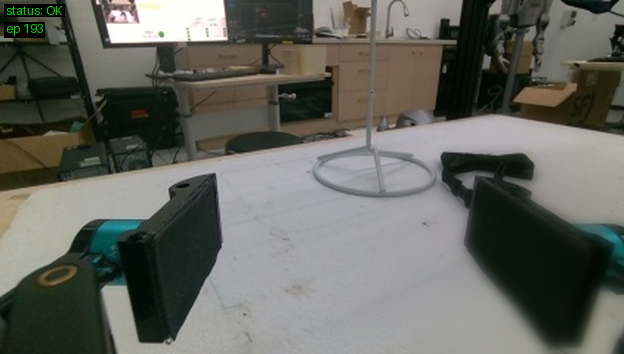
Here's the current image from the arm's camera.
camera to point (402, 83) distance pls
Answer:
Approximately 3.252 meters.
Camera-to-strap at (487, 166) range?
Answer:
Approximately 0.368 meters.
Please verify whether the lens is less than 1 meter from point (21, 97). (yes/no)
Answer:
No.
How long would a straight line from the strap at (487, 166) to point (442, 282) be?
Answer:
Approximately 0.220 meters.
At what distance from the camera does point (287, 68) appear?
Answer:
Approximately 1.678 meters.
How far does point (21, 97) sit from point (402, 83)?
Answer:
Approximately 3.167 meters.
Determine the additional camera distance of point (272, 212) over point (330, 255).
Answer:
Approximately 0.059 meters.
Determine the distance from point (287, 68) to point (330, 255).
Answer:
Approximately 1.585 meters.
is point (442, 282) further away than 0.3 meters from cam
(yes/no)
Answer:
No.
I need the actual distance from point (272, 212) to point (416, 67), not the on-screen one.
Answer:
Approximately 3.376 meters.
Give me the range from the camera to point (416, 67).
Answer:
Approximately 3.266 meters.
